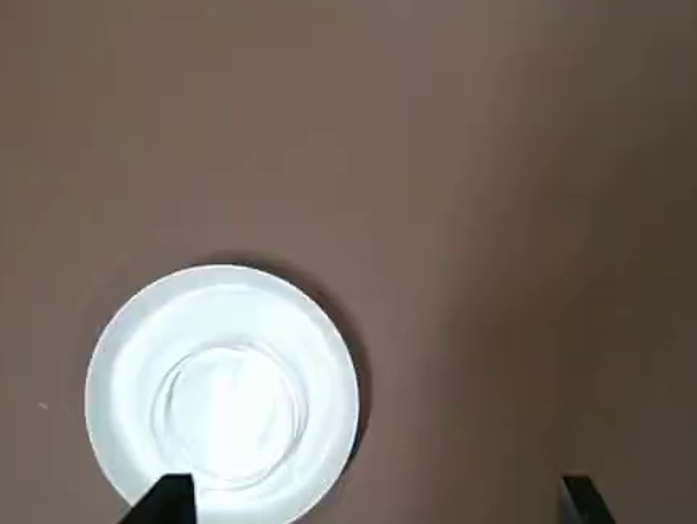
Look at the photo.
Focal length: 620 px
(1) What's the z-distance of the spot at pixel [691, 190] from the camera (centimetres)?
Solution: 39.0
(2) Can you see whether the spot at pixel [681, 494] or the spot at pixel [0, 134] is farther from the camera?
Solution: spot at pixel [0, 134]
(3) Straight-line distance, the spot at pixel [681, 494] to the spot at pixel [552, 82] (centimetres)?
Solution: 28.9
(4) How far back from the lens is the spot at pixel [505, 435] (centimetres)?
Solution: 40.0
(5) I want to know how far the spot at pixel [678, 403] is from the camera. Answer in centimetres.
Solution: 38.7
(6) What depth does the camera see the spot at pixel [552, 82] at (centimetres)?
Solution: 40.3
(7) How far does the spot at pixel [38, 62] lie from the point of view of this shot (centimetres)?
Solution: 44.4
